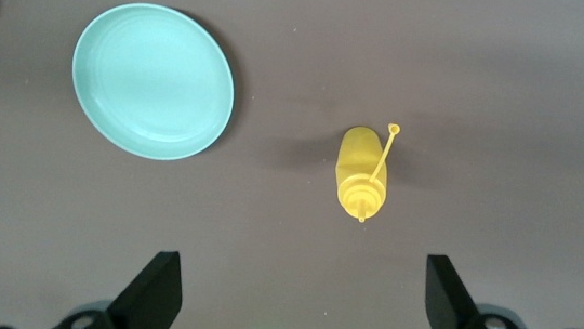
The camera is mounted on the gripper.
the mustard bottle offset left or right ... 0.04 meters right
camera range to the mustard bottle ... 0.41 meters
